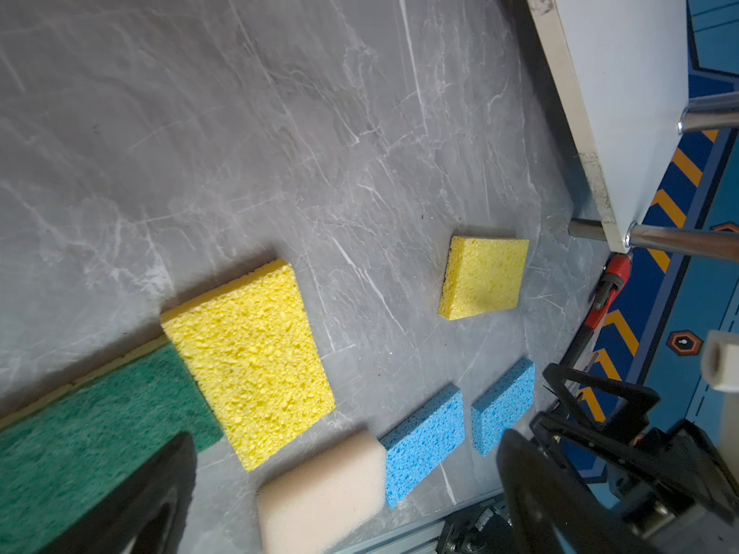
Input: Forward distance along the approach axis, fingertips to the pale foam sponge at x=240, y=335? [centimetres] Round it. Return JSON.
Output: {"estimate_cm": 9}
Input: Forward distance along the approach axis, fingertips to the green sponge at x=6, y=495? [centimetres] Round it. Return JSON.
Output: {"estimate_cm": 2}
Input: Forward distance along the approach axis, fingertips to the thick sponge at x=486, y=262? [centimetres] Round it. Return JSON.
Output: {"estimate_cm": 22}
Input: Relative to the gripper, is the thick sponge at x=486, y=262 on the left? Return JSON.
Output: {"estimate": false}
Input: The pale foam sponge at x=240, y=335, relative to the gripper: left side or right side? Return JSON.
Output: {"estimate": "left"}
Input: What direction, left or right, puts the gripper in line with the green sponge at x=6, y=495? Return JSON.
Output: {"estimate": "left"}
